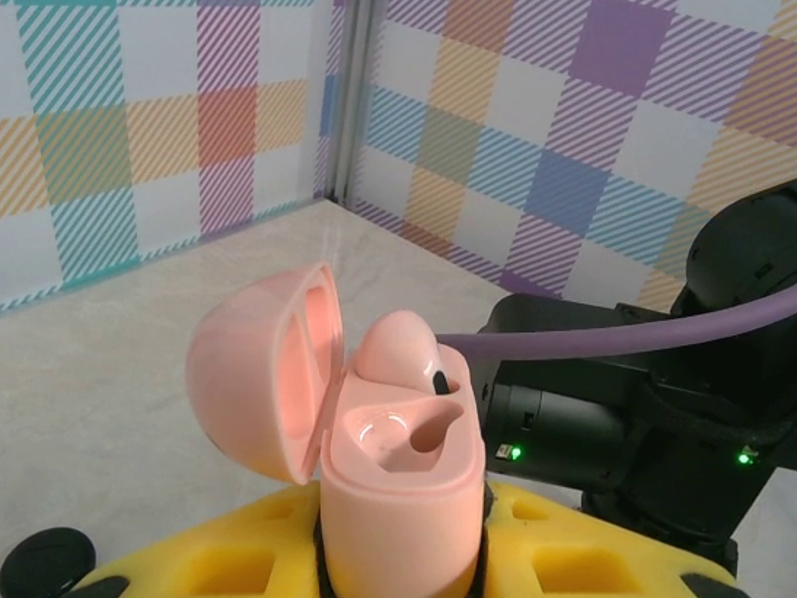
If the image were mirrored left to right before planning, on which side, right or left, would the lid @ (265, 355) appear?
Right
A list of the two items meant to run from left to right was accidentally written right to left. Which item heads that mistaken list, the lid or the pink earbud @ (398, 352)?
The pink earbud
